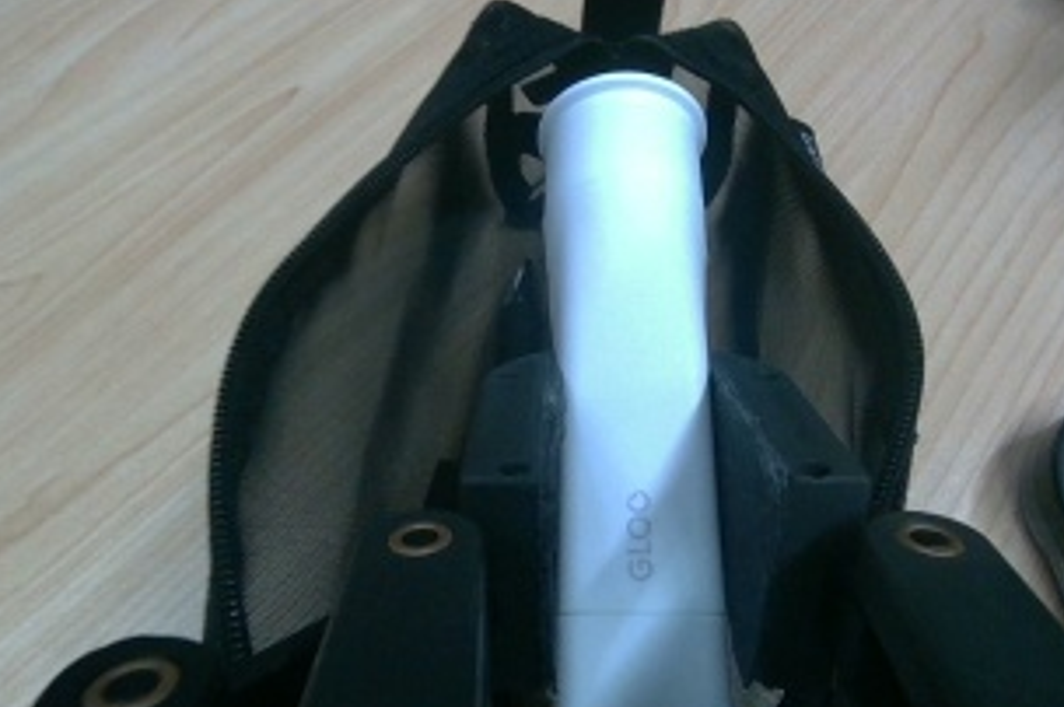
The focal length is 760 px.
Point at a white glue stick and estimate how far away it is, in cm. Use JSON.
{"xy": [624, 376], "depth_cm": 9.8}
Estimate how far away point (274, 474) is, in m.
0.104
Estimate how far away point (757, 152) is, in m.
0.157
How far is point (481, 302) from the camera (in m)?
0.198
